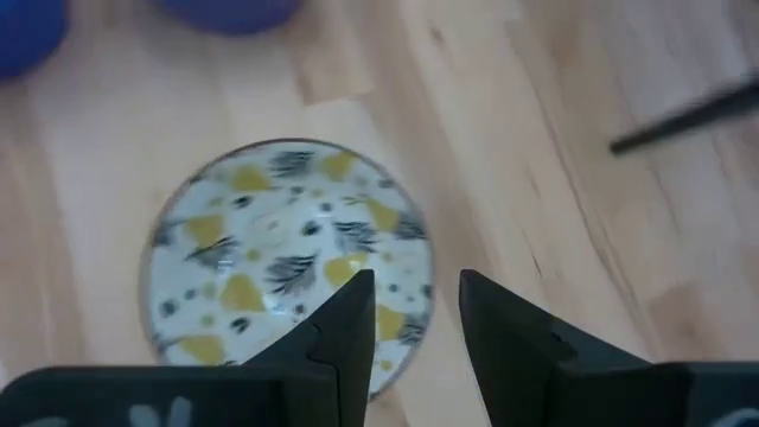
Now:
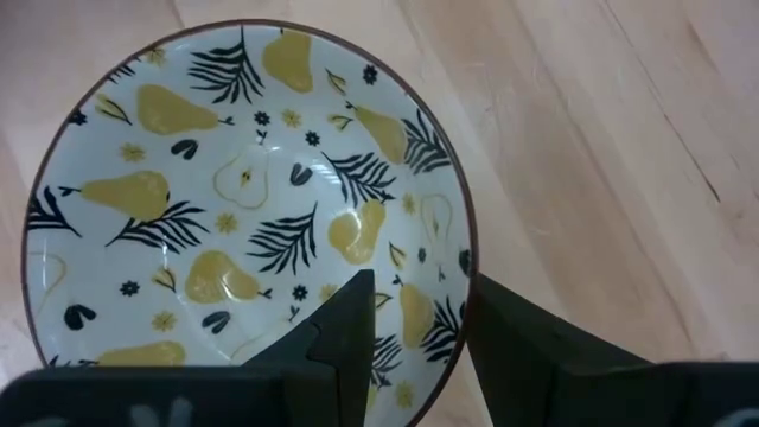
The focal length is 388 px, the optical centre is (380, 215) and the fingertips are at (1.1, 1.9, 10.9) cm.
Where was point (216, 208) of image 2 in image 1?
[248, 243]
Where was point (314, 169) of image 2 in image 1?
[323, 226]
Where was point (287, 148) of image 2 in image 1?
[307, 210]
